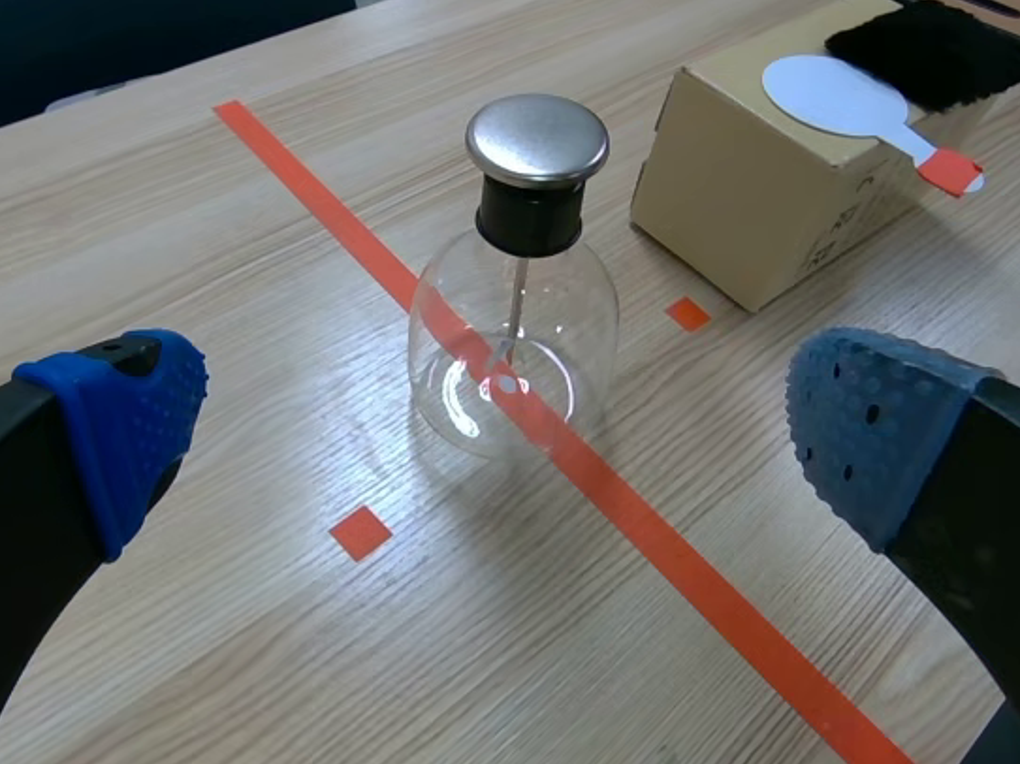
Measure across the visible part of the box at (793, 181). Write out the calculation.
Actual span ≈ 13.3 cm
Opposite edges: (735, 45), (828, 263)
Apparent span = sqrt((828 - 735)^2 + (263 - 45)^2) = 237 px
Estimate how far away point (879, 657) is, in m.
0.293
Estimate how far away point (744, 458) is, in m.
0.350
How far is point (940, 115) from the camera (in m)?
0.368
